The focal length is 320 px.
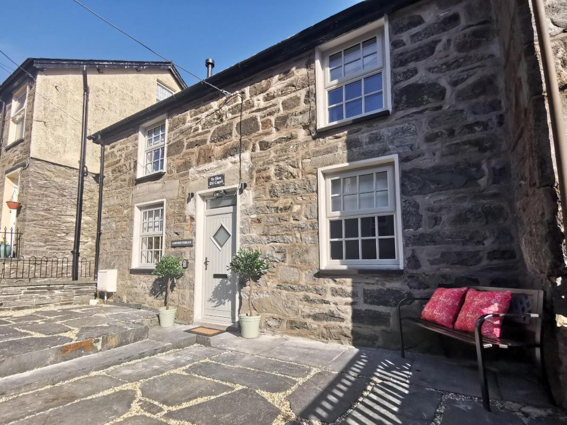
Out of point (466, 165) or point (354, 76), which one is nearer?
point (466, 165)

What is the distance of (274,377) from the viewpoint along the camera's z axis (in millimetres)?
3037

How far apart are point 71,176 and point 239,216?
6.84m

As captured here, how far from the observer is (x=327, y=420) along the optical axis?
2238 mm

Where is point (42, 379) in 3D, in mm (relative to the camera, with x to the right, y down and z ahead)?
(-2205, 1534, 2951)

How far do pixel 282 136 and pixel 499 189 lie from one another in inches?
118

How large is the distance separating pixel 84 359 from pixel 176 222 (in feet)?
9.93

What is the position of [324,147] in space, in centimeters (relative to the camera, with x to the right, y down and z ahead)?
(59, -93, 462)

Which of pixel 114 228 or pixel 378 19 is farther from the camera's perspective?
pixel 114 228

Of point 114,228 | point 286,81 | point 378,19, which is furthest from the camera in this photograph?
point 114,228

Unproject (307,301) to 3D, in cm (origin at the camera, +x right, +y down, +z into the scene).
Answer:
(33, 124, 449)

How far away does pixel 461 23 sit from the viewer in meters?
3.85

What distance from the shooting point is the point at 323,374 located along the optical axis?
3.09 metres

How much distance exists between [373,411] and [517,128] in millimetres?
2778

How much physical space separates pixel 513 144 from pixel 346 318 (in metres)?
2.69

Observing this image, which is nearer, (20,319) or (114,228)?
(20,319)

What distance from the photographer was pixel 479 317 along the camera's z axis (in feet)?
8.39

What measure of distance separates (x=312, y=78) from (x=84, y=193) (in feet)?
25.7

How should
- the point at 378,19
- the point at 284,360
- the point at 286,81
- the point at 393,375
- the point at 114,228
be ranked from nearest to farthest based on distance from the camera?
1. the point at 393,375
2. the point at 284,360
3. the point at 378,19
4. the point at 286,81
5. the point at 114,228

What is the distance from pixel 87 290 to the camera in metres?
7.52

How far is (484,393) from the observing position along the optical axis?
2338 millimetres

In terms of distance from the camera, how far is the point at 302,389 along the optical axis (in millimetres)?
2734

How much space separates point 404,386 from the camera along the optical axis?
2775mm
